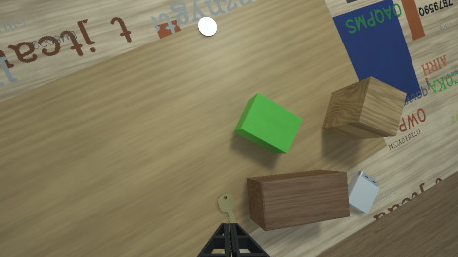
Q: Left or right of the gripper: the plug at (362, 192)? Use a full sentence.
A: Relative to my fingers, the plug at (362, 192) is on my right.
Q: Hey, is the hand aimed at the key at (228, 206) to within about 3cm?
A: No.
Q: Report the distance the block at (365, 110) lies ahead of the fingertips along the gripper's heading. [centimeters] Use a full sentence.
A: Projected onto the approach axis, the distance from the fingertips to the block at (365, 110) comes to 10.2cm.
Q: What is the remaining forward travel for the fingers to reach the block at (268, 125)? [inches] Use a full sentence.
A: For the fingertips to be even with the block at (268, 125), the arm must advance 4.0in.
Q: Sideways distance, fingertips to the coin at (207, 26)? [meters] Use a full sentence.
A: The TCP must translate sideways to align with the coin at (207, 26), by 0.018m to the left.
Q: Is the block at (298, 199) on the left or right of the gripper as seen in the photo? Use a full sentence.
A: Measured against the claw, the block at (298, 199) lies right.
